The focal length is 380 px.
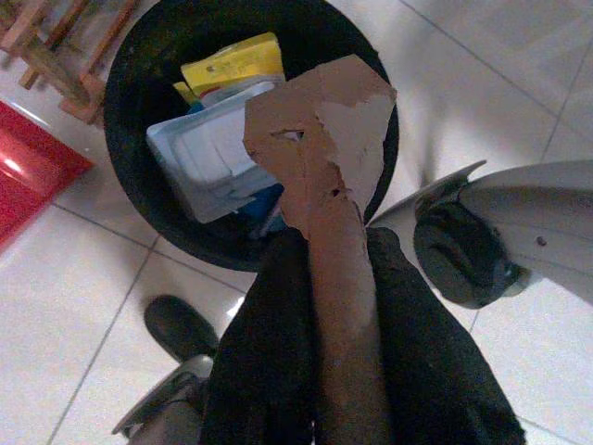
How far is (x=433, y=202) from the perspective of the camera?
310mm

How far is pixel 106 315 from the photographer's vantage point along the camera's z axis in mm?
546

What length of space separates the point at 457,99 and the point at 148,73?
0.569 m

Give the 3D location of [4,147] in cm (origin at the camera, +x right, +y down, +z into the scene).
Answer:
(-39.2, -9.7, 49.8)

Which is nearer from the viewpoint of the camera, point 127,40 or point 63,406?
point 127,40

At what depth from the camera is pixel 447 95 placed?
0.708m

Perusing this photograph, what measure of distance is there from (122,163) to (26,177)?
274mm

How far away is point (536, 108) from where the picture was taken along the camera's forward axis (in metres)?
0.770

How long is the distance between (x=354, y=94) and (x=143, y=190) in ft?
0.960

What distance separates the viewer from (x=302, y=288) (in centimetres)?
6.9

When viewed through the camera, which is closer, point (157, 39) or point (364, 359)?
point (364, 359)

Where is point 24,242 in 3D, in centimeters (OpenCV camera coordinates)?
(-37.6, 2.9, 51.2)

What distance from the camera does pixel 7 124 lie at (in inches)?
19.54

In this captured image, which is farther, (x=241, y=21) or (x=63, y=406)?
(x=63, y=406)

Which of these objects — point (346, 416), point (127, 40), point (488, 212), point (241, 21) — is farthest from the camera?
point (241, 21)

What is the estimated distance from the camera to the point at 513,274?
0.860 feet

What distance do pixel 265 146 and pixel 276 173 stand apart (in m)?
0.012

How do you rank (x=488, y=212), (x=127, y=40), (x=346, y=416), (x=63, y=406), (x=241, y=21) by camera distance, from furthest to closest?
(x=63, y=406)
(x=241, y=21)
(x=127, y=40)
(x=488, y=212)
(x=346, y=416)

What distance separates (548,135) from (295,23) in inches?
25.75

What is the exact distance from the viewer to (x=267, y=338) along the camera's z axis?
6.1cm

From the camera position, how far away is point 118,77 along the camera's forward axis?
320mm

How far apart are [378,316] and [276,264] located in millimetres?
21

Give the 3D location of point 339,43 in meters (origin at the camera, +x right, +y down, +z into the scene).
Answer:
(0.041, -0.184, 0.388)
